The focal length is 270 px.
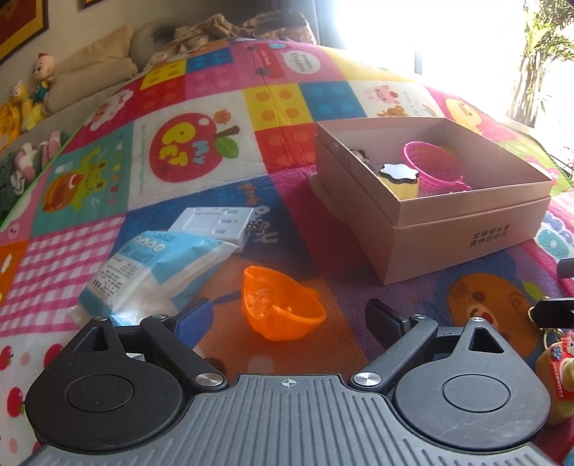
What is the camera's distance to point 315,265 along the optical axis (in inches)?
8.19

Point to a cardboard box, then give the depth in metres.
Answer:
(466, 229), 0.166 metres

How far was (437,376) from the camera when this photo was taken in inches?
2.12

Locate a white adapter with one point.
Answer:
[218, 224]

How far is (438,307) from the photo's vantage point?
0.161 m

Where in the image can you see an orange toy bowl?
[283,305]

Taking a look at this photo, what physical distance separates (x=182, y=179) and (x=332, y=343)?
0.295 metres

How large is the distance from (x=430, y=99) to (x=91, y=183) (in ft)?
2.180

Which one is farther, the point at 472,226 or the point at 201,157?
the point at 201,157

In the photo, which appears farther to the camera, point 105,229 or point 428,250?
point 105,229

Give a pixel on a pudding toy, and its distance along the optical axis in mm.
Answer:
(399, 175), 221 mm

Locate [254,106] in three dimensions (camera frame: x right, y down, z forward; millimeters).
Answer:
(-55, -214, 398)

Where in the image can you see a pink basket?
(431, 165)

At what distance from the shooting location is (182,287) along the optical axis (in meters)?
0.172

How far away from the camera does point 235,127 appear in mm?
384

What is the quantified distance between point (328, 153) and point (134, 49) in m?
1.121

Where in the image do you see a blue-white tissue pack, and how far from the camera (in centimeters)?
[151, 272], 15.1 centimeters

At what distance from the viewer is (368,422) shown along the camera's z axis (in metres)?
0.044

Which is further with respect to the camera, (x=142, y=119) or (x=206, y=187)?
(x=142, y=119)

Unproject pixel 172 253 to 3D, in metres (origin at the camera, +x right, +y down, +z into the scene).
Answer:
(-0.076, 0.010, 0.165)

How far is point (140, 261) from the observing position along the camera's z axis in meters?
0.158

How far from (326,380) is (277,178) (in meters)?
0.295

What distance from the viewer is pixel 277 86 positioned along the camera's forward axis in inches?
16.42
